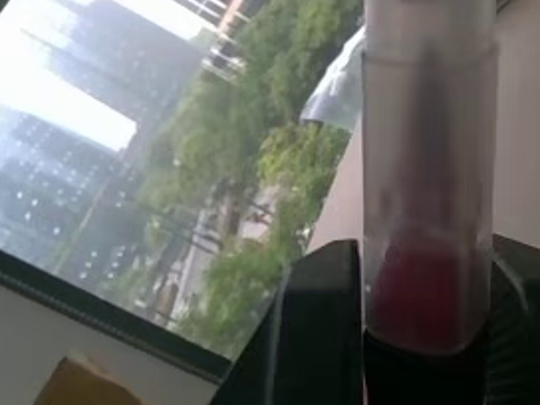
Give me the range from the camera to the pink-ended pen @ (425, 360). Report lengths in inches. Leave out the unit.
2.9

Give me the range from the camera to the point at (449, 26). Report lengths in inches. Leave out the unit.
2.7

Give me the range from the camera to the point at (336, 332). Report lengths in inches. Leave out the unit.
2.8

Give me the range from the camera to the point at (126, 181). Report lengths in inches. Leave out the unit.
41.0

